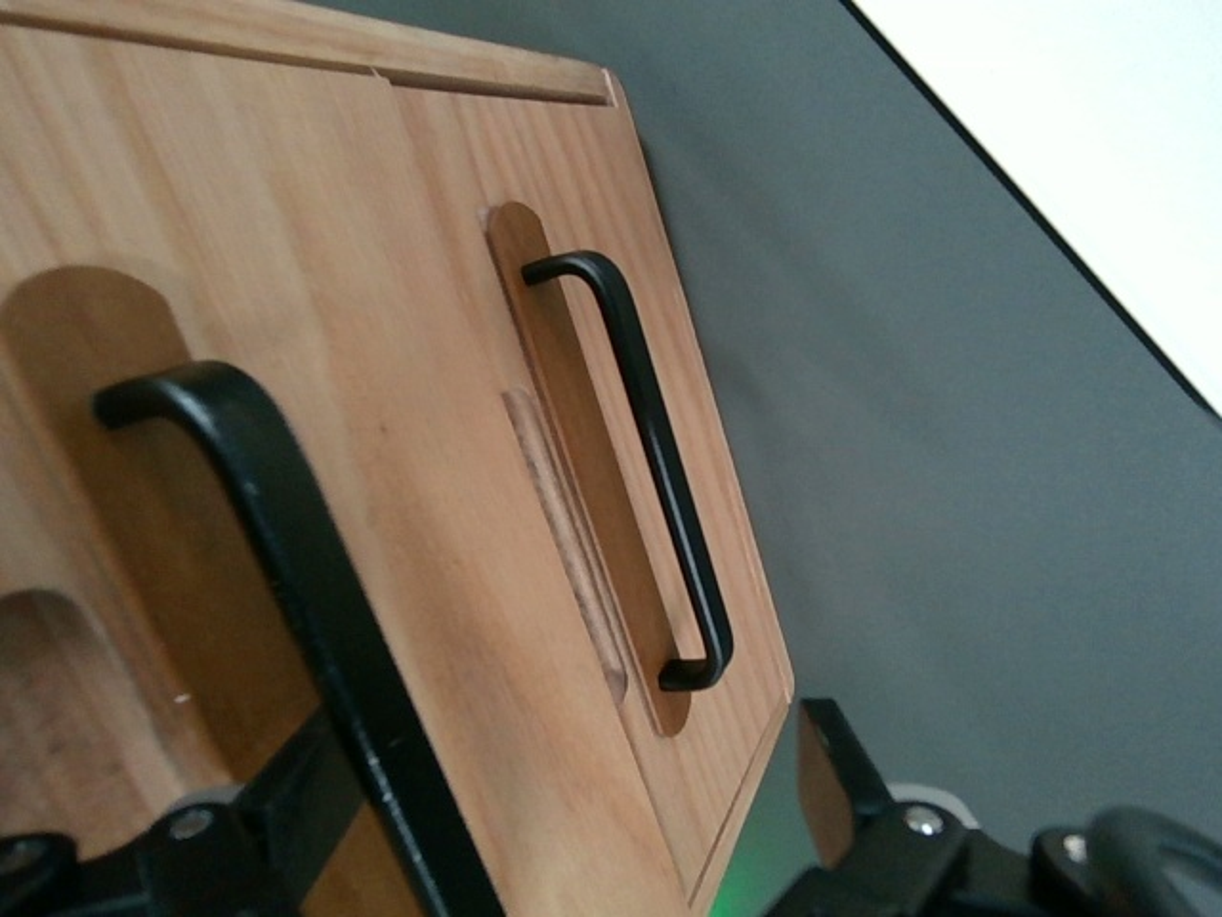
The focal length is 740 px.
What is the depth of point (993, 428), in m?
0.322
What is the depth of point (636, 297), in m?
0.315
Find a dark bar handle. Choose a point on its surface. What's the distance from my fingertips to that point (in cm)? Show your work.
Where the fingertips would meet: at (573, 712), depth ≈ 15.5 cm
Dark bar handle: at (226, 411), depth ≈ 11.4 cm
Forward = object depth - fingertip depth = 11.4 - 15.5 = -4.1 cm
Right of the fingertips ≈ -5.2 cm
Down from the fingertips ≈ -6.1 cm
Total distance = sqrt(forward^2 + right^2 + down^2) = sqrt((-4.1)^2 + (-5.2)^2 + (-6.1)^2) = 9.0 cm
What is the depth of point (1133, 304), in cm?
27.8
